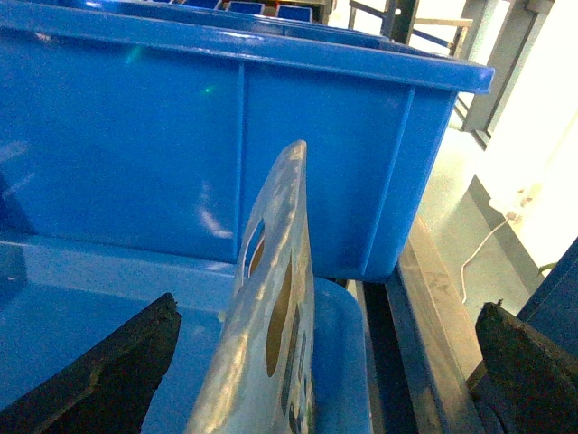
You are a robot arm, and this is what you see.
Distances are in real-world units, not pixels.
### How far apart, point to point, are point column 351, row 123 and point column 153, row 170?
13.4cm

### How far is point column 153, row 170 from where the picture was taken?
24.2cm

### What's the depth of point column 351, row 123 in this frame?
22.1cm

### i need the depth for point column 396, row 127
22.0cm

